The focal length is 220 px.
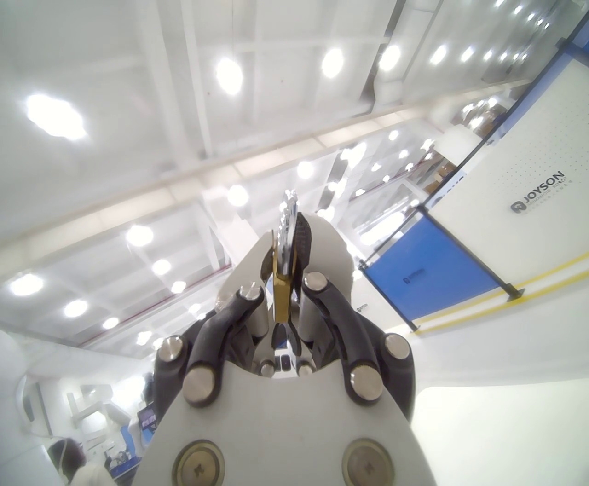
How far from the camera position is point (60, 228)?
7.639 feet

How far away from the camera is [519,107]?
1310 millimetres

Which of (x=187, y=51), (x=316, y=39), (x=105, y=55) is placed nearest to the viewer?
(x=105, y=55)

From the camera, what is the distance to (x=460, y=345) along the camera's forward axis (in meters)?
1.919

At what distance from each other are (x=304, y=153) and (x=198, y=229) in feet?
7.348

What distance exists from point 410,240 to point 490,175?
108.4 centimetres

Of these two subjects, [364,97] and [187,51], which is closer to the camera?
[187,51]

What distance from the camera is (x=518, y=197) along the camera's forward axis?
1523mm

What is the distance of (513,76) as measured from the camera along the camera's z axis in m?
5.619

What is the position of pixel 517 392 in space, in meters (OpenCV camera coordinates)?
(0.403, 0.276, 0.340)

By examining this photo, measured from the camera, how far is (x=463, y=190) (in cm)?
183.8

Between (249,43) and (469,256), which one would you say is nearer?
(469,256)

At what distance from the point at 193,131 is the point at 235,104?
67.6 cm

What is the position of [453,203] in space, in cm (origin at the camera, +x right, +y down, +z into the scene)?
(151.9, -28.8, 196.3)

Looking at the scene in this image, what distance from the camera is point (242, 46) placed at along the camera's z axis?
2469 millimetres

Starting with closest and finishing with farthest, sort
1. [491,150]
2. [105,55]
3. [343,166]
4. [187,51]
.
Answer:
[491,150]
[105,55]
[187,51]
[343,166]

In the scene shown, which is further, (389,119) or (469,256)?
(389,119)

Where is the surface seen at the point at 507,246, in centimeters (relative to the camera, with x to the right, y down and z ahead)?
(184.4, 10.3, 173.5)

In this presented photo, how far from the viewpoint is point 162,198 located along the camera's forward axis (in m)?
2.651

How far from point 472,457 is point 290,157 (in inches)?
131.05

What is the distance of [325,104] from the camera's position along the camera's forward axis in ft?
12.121

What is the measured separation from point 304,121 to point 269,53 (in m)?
1.182

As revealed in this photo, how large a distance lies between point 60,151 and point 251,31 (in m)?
2.455
